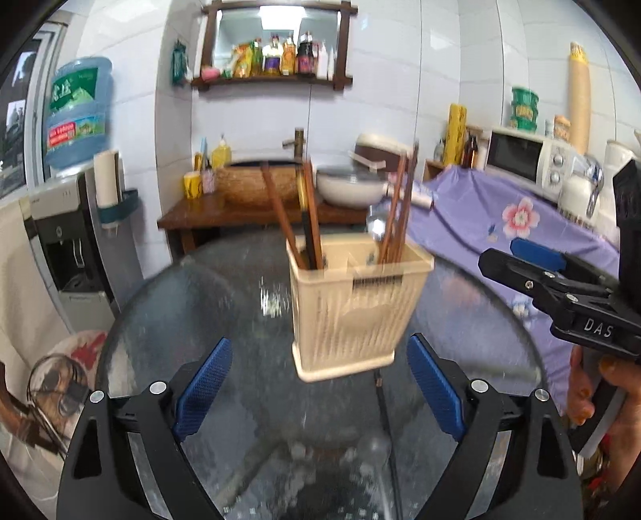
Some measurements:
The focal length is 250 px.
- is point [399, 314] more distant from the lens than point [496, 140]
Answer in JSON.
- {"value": false}
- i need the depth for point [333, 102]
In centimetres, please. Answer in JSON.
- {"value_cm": 102.2}
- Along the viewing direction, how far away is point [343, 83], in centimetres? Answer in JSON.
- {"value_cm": 92.9}
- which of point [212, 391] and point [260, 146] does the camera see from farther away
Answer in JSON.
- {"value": "point [260, 146]"}
